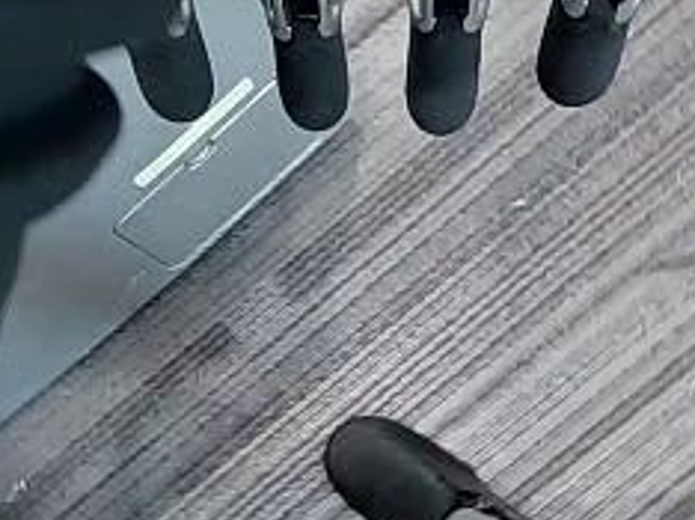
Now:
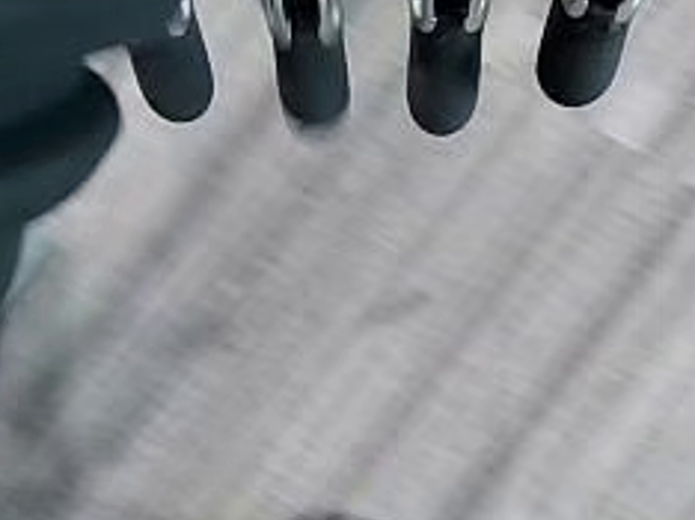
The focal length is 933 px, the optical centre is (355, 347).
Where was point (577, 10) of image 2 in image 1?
on the gripper
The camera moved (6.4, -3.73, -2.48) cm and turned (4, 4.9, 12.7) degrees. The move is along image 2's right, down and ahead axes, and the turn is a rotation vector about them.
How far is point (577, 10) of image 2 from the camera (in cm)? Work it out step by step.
Same point in image 1: it moves with the camera, so can't triangulate
Estimated depth ≈ 16.1 cm
